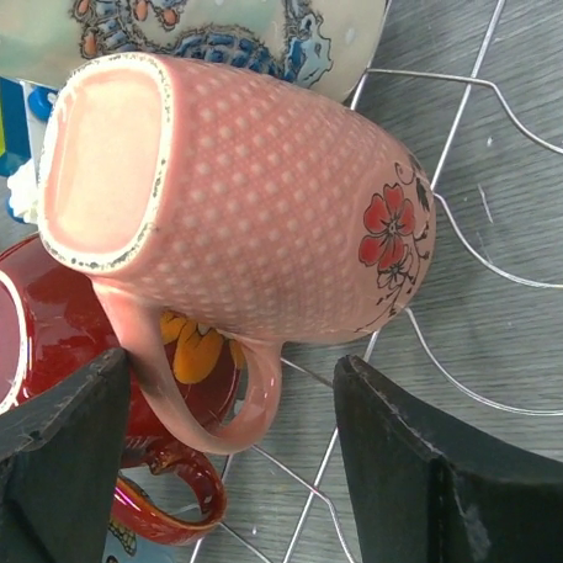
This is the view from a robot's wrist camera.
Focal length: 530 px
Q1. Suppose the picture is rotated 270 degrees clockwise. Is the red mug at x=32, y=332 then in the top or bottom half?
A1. bottom

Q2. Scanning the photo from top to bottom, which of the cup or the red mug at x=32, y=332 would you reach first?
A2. the cup

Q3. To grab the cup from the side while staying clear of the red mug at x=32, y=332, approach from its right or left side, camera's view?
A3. right

